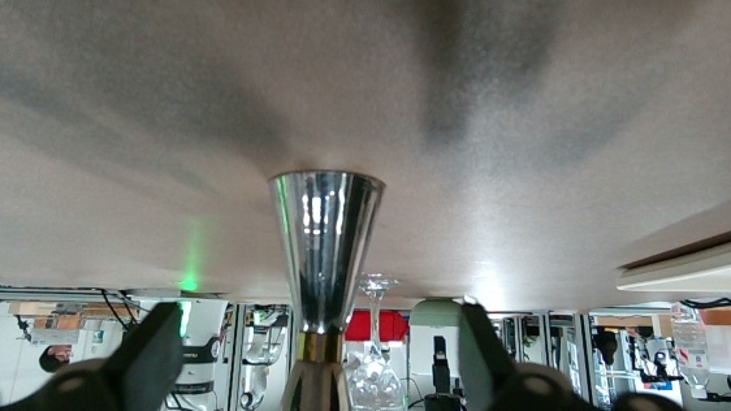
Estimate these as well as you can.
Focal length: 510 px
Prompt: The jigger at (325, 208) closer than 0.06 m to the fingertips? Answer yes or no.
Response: Yes

